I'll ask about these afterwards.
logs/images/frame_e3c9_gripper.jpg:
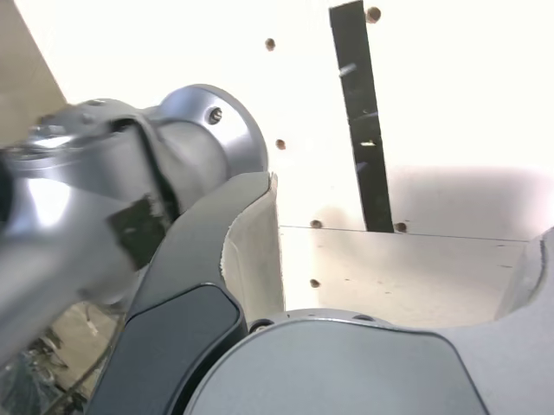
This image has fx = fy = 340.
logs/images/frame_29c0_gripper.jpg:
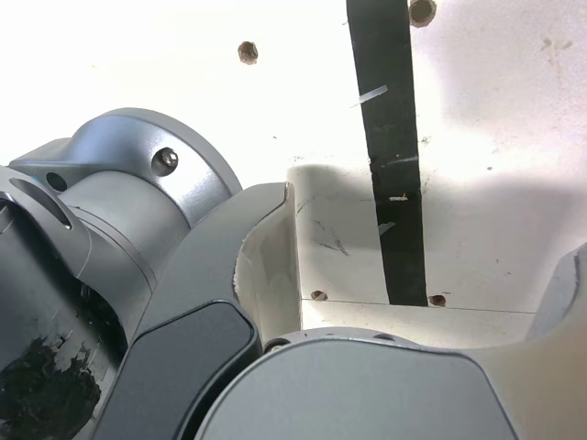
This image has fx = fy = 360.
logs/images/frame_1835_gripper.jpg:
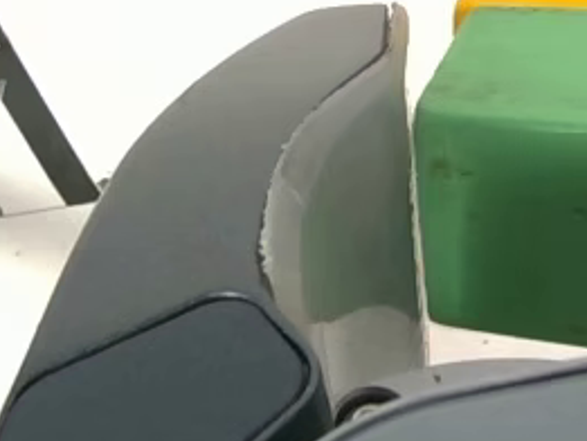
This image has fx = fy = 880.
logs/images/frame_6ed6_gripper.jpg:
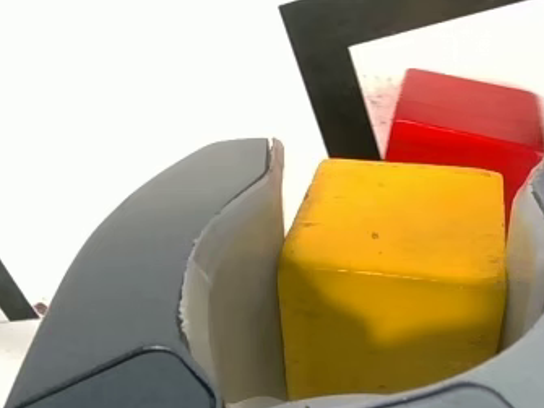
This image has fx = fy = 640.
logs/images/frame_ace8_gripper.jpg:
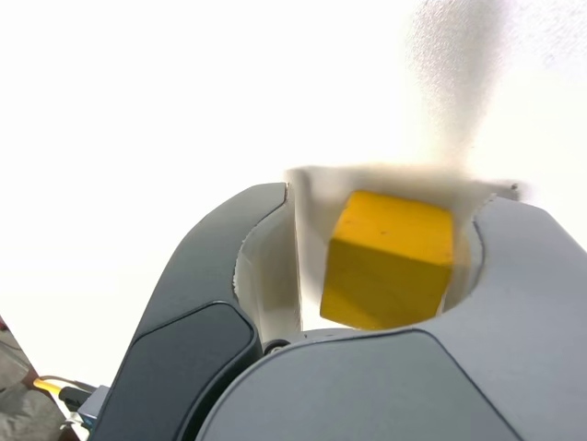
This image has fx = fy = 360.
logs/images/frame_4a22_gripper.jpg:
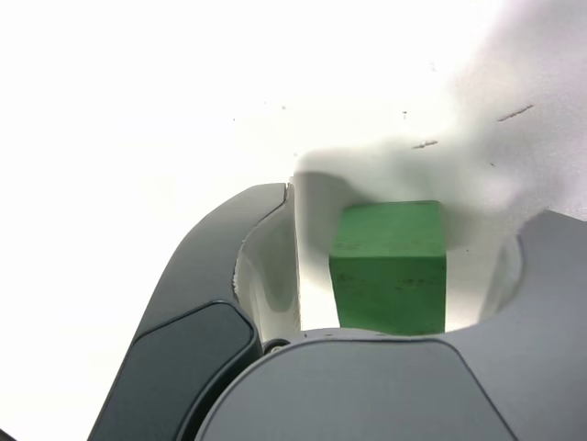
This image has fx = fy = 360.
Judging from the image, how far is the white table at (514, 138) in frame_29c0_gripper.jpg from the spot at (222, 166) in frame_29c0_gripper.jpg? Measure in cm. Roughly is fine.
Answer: Looks like 12 cm.
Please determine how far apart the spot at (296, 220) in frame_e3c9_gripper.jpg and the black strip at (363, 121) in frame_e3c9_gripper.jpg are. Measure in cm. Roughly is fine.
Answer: Close to 10 cm.
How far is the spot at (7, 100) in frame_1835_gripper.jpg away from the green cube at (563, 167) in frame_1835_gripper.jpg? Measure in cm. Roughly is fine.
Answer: It comes to 27 cm.
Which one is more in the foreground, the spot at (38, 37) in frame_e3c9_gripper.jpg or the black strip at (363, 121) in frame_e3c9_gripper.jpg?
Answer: The black strip at (363, 121) in frame_e3c9_gripper.jpg, by the look of it.
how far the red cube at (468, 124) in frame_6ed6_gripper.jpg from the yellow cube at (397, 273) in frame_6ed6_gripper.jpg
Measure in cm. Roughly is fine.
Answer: It comes to 8 cm.
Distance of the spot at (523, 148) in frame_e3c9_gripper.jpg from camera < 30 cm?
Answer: Yes
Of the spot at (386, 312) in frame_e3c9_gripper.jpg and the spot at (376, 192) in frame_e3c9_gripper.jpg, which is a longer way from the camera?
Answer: The spot at (386, 312) in frame_e3c9_gripper.jpg, it's more distant.
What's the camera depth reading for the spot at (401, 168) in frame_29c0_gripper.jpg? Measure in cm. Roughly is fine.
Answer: Close to 15 cm.
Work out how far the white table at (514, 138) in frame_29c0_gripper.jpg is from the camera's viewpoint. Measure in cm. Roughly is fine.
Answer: Roughly 13 cm from the viewpoint.
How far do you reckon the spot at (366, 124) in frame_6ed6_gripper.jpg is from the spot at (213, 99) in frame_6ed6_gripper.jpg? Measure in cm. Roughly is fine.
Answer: Roughly 5 cm.
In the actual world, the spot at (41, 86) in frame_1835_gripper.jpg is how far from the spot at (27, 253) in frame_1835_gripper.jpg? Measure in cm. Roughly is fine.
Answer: 9 cm
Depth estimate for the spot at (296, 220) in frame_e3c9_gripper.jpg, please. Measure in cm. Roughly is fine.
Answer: I'd estimate 28 cm.
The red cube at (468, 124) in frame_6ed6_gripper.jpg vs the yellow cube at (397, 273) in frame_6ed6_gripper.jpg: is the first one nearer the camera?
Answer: No
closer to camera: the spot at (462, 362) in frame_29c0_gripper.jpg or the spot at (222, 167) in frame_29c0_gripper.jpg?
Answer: The spot at (462, 362) in frame_29c0_gripper.jpg, by the look of it.
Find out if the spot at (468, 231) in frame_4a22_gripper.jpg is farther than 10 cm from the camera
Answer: Yes
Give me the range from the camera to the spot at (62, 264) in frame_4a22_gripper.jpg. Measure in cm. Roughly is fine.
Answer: About 24 cm.
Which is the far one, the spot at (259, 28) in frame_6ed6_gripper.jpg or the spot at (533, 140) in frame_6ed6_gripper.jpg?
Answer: The spot at (259, 28) in frame_6ed6_gripper.jpg.
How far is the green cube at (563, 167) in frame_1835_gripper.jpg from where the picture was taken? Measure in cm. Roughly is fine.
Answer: Around 10 cm.
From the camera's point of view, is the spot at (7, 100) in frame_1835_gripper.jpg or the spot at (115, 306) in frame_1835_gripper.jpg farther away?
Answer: It's the spot at (7, 100) in frame_1835_gripper.jpg.
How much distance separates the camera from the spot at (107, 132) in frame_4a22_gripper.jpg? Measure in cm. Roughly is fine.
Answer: Somewhere near 17 cm.
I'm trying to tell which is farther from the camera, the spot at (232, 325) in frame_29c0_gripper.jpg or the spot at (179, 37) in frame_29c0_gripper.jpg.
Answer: The spot at (179, 37) in frame_29c0_gripper.jpg, by depth.
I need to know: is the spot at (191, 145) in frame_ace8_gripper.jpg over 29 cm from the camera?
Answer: No
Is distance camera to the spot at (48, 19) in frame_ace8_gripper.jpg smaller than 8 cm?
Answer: No
